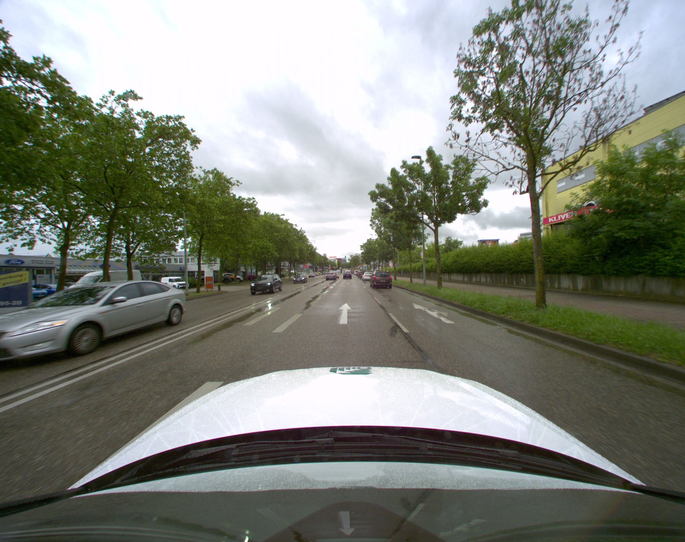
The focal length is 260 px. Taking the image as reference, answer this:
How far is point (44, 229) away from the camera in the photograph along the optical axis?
18.1 meters

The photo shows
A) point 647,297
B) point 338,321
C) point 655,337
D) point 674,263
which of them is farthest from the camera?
point 647,297

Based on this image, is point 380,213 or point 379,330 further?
point 380,213

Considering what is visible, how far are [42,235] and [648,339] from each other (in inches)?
1229

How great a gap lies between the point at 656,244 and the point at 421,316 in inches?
376

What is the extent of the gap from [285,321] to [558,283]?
48.3ft

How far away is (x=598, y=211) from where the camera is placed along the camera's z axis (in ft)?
34.9

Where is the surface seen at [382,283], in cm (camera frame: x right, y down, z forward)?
(313, 121, 2305)

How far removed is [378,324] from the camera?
7543 millimetres

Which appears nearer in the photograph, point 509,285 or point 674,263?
point 674,263

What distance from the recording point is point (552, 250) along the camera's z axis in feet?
45.8

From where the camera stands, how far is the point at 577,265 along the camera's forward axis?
1247 cm

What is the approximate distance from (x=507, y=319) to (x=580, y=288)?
8.38m

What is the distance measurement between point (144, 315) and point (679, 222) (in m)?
17.3

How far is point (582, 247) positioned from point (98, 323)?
18595 millimetres

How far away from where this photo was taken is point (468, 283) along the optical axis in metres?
22.5

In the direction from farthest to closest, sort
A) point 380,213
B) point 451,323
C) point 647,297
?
point 380,213
point 647,297
point 451,323

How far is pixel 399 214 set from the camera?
17413mm

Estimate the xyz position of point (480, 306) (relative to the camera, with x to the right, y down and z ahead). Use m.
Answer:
(4.98, 1.35, 9.56)

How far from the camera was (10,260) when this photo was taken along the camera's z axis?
82.9ft

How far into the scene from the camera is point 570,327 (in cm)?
578

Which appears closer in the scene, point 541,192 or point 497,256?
point 541,192

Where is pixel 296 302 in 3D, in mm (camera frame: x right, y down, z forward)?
(-2546, 1662, 12961)
